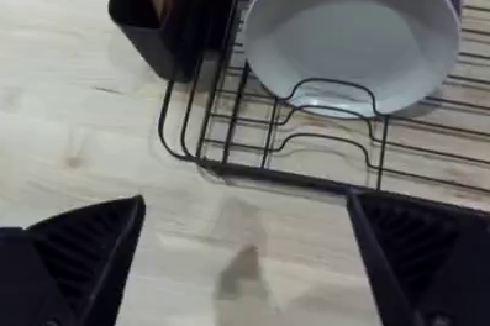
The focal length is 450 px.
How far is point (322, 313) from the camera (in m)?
0.402
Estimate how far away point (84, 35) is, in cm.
50.2
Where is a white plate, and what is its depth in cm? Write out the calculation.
Pixel: (353, 21)
Endpoints: (245, 37), (459, 37)
Apparent size = 459 - 245 = 214 px
Actual size ≈ 17.0 cm
Distance = focal length * actual size / apparent size = 450 * 17.0 / 214 = 35.7 cm
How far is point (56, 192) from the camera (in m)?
0.453
